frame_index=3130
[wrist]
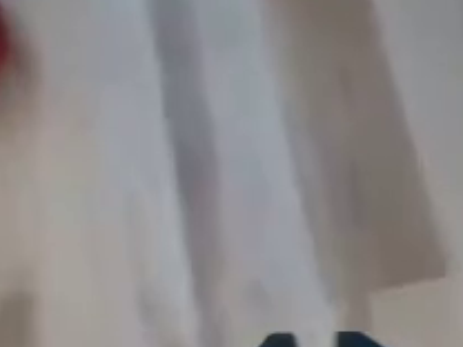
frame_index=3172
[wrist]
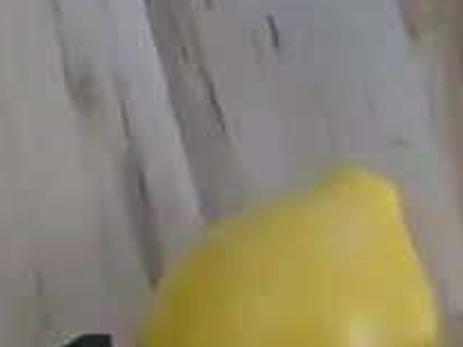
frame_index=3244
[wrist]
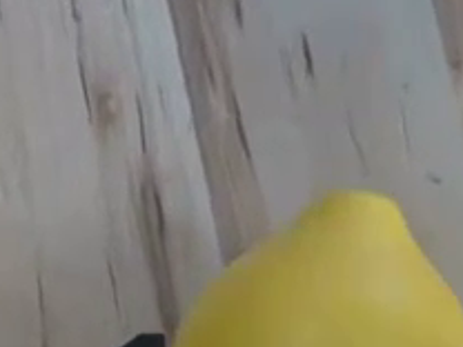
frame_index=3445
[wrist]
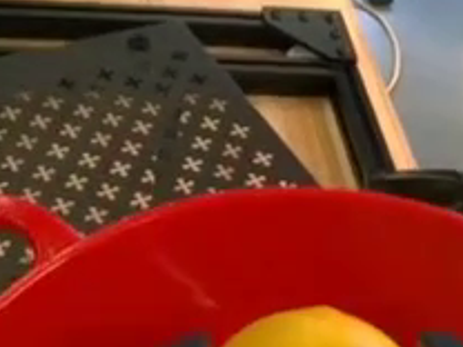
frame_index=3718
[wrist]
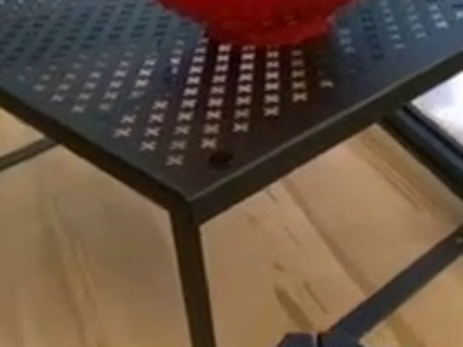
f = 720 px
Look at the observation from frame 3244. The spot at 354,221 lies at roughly 4 inches from the camera.
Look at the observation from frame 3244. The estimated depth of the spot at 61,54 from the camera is 5 inches.
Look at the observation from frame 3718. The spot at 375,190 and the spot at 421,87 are 7 inches apart.
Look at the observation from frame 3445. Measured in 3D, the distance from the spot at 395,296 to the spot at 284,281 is 1 inch.
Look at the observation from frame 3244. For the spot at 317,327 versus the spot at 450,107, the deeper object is the spot at 450,107.
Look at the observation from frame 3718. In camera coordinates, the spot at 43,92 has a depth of 13 inches.
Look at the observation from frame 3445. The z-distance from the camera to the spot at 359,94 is 19 inches.
